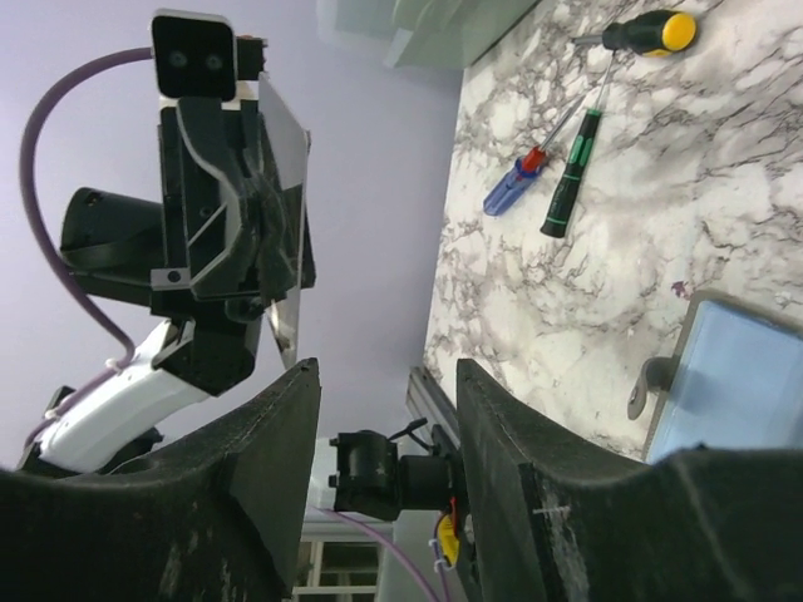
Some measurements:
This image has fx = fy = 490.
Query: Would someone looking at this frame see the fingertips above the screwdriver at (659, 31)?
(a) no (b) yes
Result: a
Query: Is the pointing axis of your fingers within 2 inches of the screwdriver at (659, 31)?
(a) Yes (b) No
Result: b
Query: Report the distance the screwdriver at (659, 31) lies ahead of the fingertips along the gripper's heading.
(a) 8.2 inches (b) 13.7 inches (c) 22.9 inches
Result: a
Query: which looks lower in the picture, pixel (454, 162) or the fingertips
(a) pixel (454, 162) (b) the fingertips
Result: b
